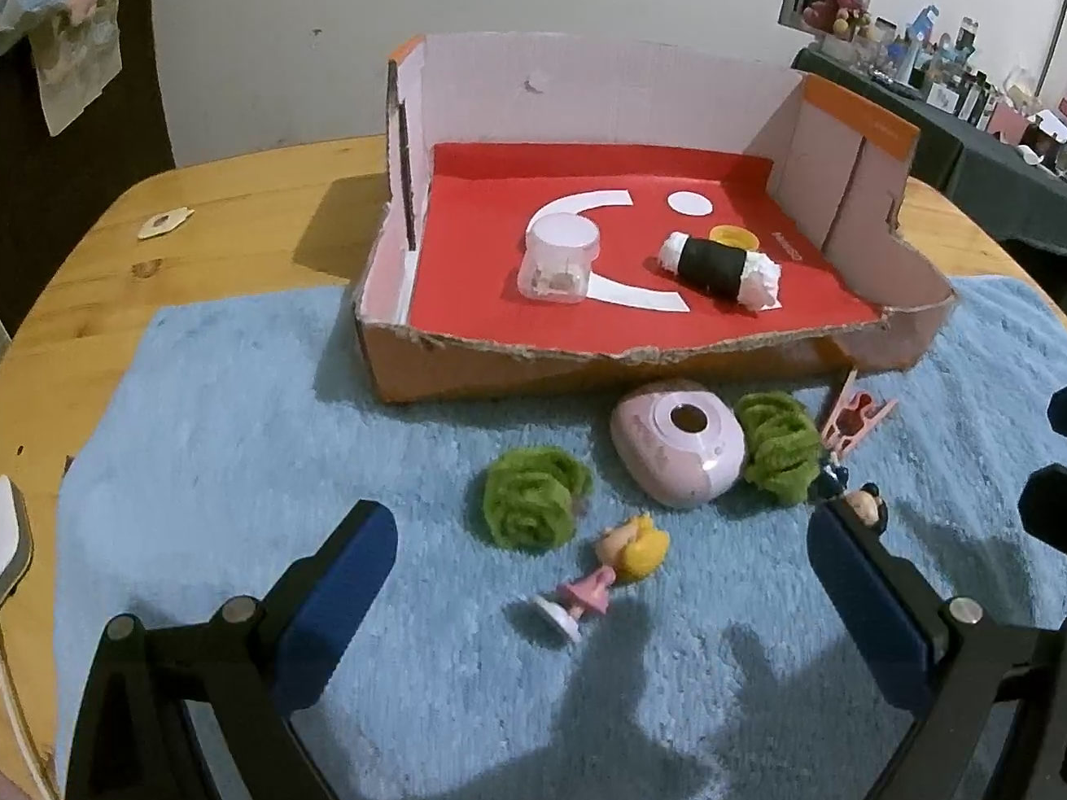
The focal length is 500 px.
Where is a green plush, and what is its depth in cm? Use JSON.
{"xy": [534, 492], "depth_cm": 15.0}
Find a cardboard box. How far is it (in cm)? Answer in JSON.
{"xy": [548, 110], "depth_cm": 30.9}
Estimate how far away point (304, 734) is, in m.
0.098
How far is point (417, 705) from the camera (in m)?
0.115
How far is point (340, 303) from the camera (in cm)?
22.7
